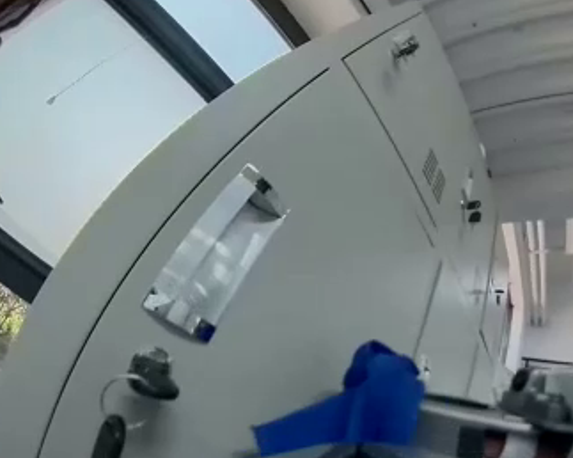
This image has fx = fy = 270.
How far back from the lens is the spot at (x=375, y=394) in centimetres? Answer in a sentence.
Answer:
It's 11.9 centimetres away.
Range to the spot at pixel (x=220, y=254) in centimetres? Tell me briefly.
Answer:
Depth: 16.4 centimetres.
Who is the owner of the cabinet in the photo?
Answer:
The photo cannot tell.
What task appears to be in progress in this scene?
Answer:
The camera appears to be positioned close to a locker or cabinet, possibly in order to open it.
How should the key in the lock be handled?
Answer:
Turn it gently, without forcing it.
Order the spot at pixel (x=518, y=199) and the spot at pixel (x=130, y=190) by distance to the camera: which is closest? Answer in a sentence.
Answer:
The closer one is the spot at pixel (x=130, y=190).
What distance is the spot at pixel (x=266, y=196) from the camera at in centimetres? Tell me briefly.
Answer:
Around 19.0 centimetres.
